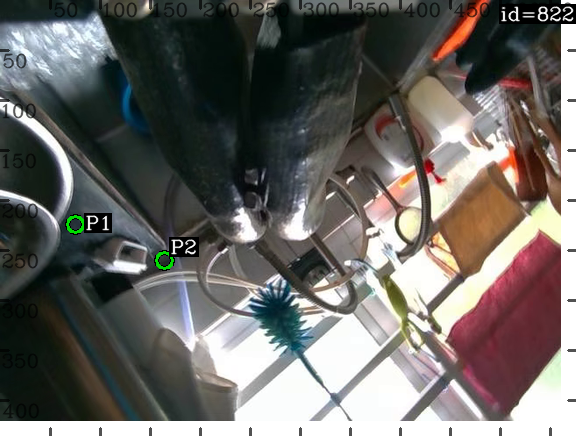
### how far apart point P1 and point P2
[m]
Around 0.24m, point to point.

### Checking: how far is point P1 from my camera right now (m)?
It's 0.28m away.

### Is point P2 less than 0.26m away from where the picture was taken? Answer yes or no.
No.

